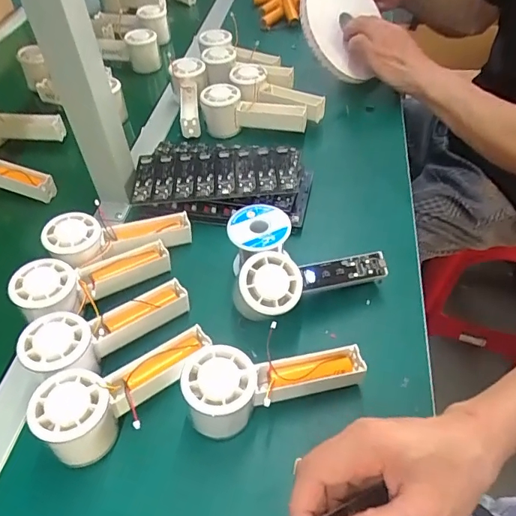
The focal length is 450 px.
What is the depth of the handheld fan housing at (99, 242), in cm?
48.2
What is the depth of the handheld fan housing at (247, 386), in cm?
37.3
